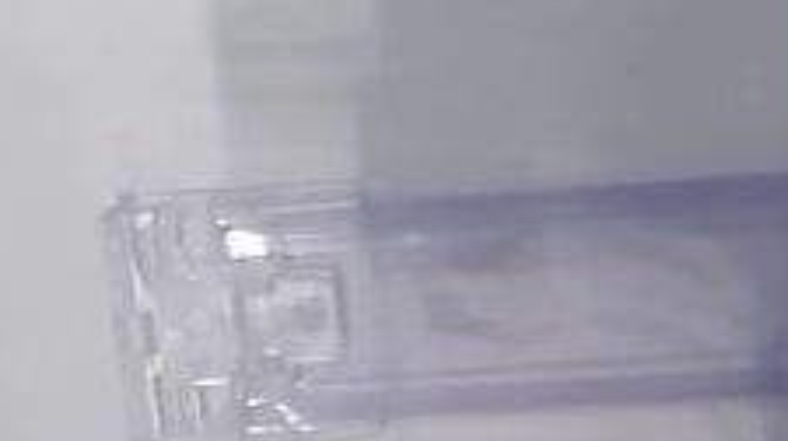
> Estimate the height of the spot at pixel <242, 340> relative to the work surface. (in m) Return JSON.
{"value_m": 0.000}
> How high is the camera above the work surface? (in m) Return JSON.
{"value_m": 0.234}
